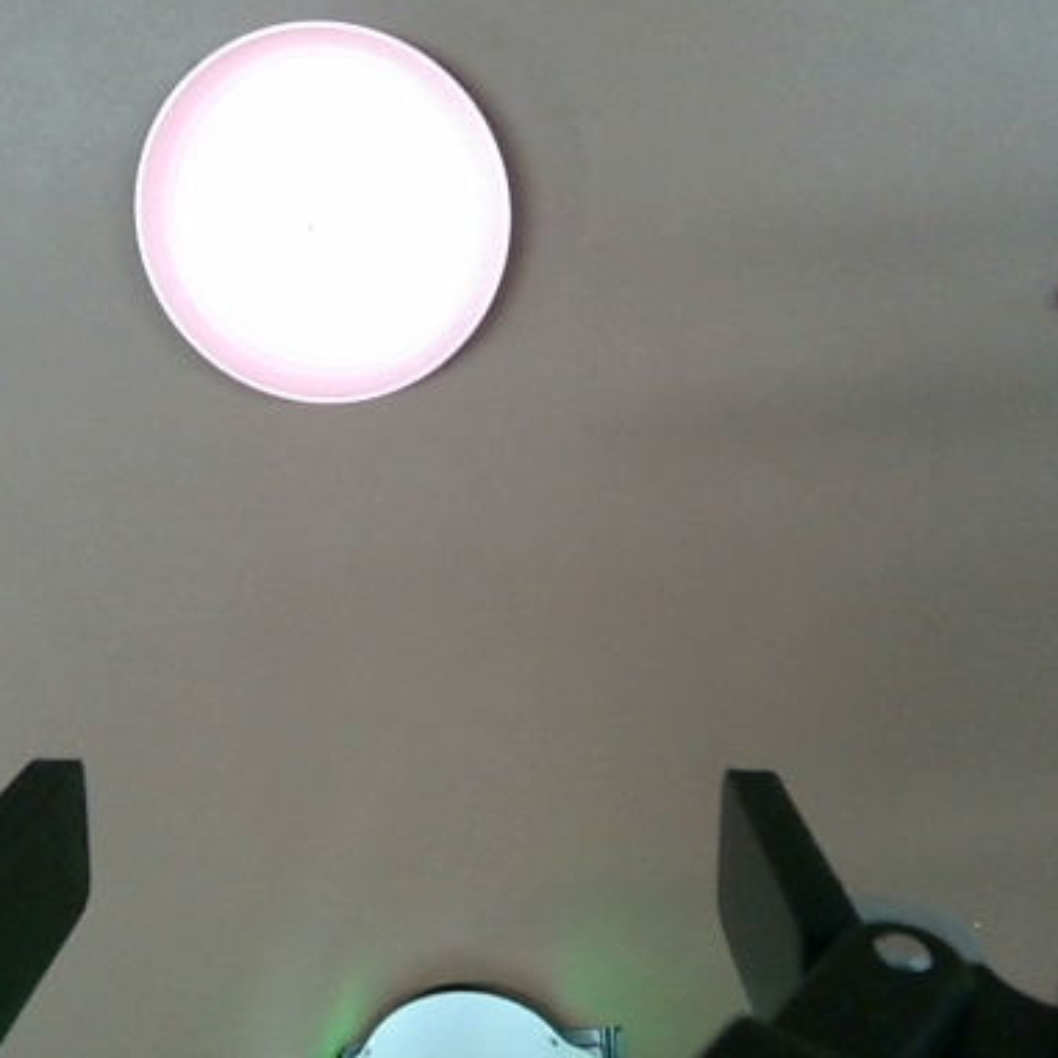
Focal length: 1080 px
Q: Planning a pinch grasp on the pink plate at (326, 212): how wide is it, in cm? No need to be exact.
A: 20
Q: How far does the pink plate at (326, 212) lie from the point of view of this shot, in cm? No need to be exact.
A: 58
